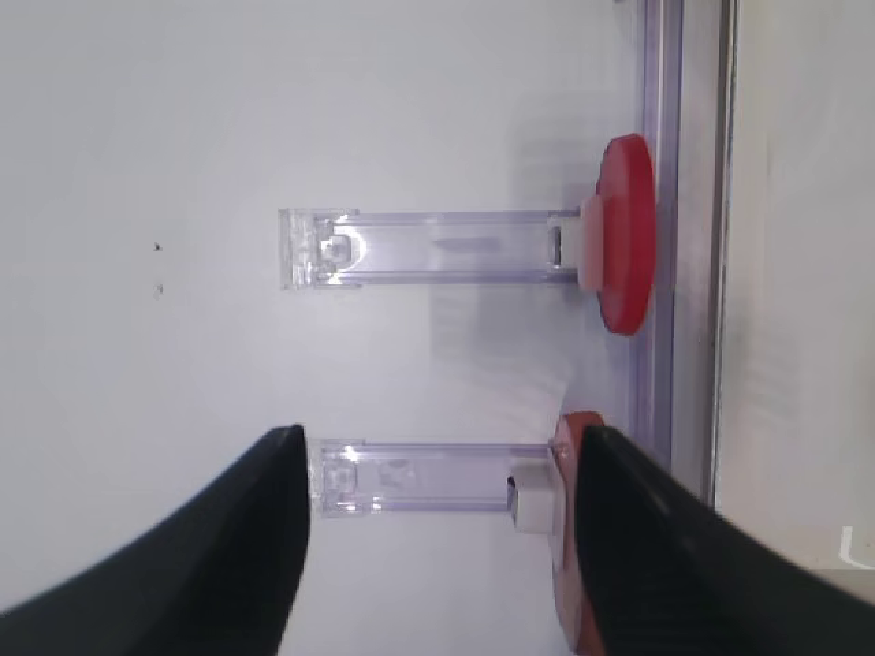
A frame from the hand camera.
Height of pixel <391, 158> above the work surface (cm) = 0.0
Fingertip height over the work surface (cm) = 20.4
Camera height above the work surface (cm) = 32.2
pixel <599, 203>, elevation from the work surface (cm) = 4.8
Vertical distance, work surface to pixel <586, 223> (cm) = 4.9
